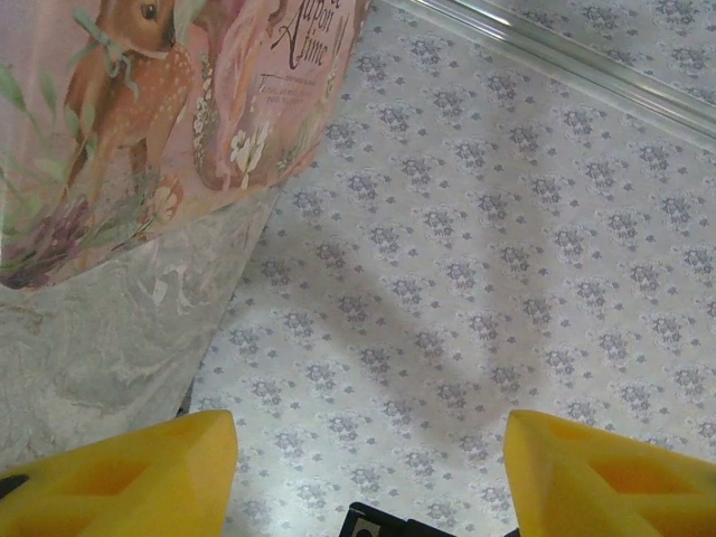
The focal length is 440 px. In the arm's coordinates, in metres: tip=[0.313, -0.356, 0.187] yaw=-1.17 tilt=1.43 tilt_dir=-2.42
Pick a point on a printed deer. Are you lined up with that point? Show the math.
Printed deer: at (140, 25)
Where the gripper would land if it went straight down: (9, 283)
Offset right in the image ~ 0.061 m
Offset up in the image ~ -0.010 m, after correcting for the viewing angle (in raw pixels, the point is above the landing spot)
Image right, in the arm's axes = (cos(yaw), sin(yaw)) = (cos(-1.17), sin(-1.17)) = (0.390, -0.921)
Image up, in the arm's axes = (-sin(yaw), cos(yaw)) = (0.921, 0.390)
Move = offset right * image right + offset up * image up = 0.061 * (0.390, -0.921) + (-0.010) * (0.921, 0.390) = (0.015, -0.060) m
New position = tip + move = (0.313, -0.356) + (0.015, -0.060) = (0.328, -0.416) m
Length of the move = sqrt(0.015**2 + (-0.060)**2) = 0.062 m
Lined up (within 0.02 m)? 0.062 >= 0.02, so no
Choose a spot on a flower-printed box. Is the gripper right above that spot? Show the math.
Flower-printed box: at (150, 112)
Where the gripper would land if it went straight down: (9, 283)
Offset right in the image ~ 0.046 m
Offset up in the image ~ -0.026 m, after correcting for the viewing angle (in raw pixels, the point is above the landing spot)
Image right, in the arm's axes = (cos(yaw), sin(yaw)) = (cos(-1.17), sin(-1.17)) = (0.390, -0.921)
Image up, in the arm's axes = (-sin(yaw), cos(yaw)) = (0.921, 0.390)
Move = offset right * image right + offset up * image up = 0.046 * (0.390, -0.921) + (-0.026) * (0.921, 0.390) = (-0.006, -0.053) m
New position = tip + move = (0.313, -0.356) + (-0.006, -0.053) = (0.307, -0.409) m
Length of the move = sqrt((-0.006)**2 + (-0.053)**2) = 0.053 m
Lined up (within 0.02 m)? 0.053 >= 0.02, so no
